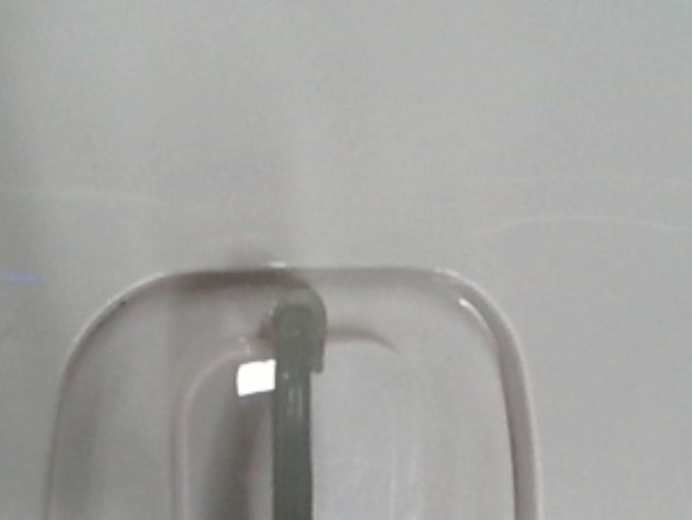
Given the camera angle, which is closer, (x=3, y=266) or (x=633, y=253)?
(x=3, y=266)

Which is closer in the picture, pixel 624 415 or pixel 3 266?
pixel 3 266

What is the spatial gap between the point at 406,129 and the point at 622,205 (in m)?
0.05

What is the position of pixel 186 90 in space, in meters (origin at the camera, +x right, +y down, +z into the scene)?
(-0.029, -0.031, 0.164)

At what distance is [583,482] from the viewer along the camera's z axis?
0.18 meters

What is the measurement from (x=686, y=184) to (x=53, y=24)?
0.418 feet

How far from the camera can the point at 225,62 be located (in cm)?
16.6

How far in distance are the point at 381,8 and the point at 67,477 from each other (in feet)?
0.35

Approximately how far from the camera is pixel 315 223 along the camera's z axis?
0.559 feet

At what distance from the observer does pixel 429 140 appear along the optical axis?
0.17 m

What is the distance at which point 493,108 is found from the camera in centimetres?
17.7

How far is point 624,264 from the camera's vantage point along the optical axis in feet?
0.60

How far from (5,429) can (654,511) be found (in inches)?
5.23

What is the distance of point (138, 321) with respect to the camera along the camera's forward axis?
0.16 metres

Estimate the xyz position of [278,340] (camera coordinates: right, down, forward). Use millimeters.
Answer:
(-12, 15, 162)

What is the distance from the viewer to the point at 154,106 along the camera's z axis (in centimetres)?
16.3

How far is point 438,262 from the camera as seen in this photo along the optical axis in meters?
0.18

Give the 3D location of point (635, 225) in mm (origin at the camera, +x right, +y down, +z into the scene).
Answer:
(60, -7, 184)

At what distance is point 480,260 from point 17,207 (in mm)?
88

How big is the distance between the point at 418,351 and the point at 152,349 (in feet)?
0.17

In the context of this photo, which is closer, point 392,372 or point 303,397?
point 303,397
